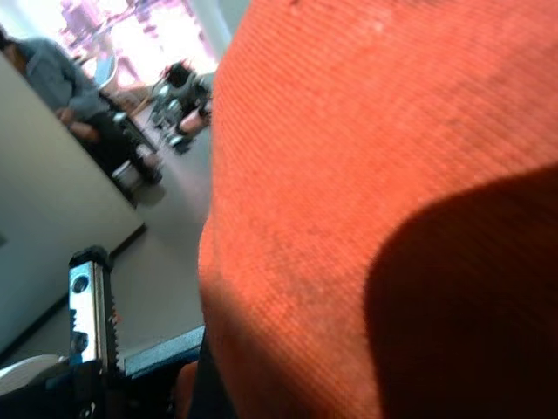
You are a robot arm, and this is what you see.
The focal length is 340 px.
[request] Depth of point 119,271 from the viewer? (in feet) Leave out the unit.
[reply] 4.6
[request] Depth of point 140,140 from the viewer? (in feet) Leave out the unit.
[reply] 6.5
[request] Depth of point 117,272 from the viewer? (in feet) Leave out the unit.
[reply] 4.6
